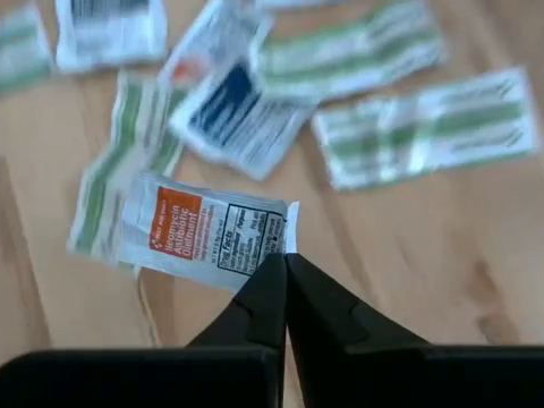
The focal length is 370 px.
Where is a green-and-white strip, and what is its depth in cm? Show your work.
Position in the image: (462, 124)
Opposite edges: (324, 153), (533, 108)
Apparent size = sqrt((533 - 324)**2 + (153 - 108)**2) = 214 px
Actual size ~ 8.8 cm
Distance = focal length * actual size / apparent size = 370 * 8.8 / 214 = 15.2 cm
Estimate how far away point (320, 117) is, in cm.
15.2
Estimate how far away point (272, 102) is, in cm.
15.4
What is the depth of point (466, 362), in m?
0.035
